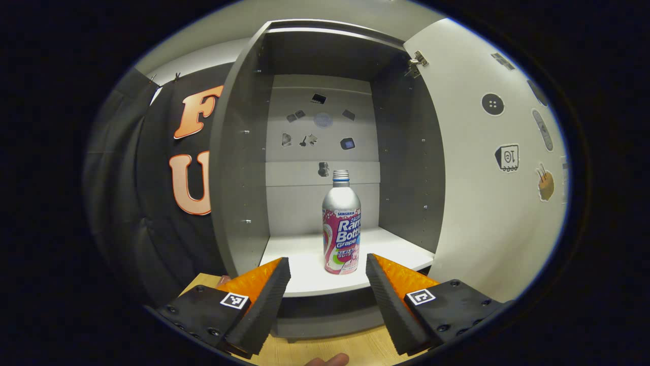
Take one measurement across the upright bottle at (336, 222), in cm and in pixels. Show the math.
Physical span: about 6.0 cm
Opposite edges: (322, 222), (360, 222)
Span in pixels = 360 - 322 = 38 px
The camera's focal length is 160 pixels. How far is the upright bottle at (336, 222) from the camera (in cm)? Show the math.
Distance from the camera = focal length * physical span / span in pixels = 160 * 6.0 / 38 = 25.3 cm
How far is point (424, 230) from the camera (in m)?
0.283
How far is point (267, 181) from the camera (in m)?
0.443
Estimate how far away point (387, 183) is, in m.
0.448
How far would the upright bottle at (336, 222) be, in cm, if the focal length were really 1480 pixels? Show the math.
Distance from the camera = focal length * physical span / span in pixels = 1480 * 6.0 / 38 = 233.7 cm
